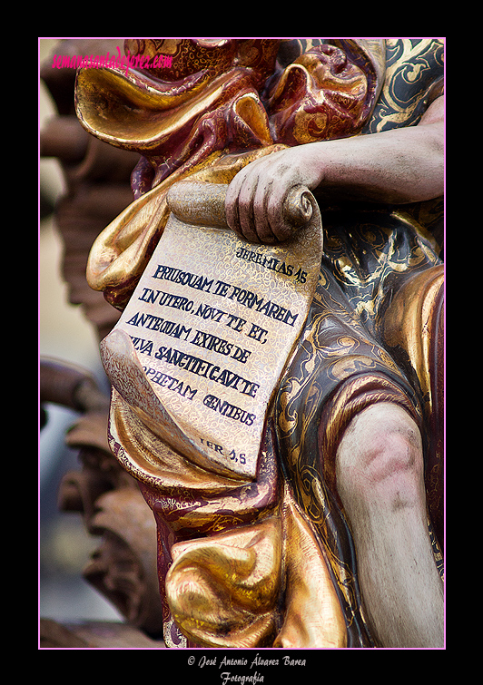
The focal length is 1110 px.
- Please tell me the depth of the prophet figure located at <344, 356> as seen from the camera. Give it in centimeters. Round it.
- 75 centimeters
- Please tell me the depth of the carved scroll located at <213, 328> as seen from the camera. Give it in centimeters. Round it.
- 76 centimeters
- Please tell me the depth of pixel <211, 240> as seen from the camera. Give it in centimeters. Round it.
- 79 centimeters
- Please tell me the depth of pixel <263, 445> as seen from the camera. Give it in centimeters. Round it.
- 74 centimeters
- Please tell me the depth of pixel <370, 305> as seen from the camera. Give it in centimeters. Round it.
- 81 centimeters
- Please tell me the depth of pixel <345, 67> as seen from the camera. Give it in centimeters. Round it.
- 85 centimeters
